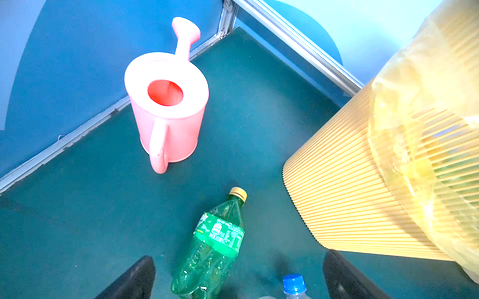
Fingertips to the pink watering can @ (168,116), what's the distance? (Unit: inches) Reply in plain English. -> I estimate 6.0 inches.
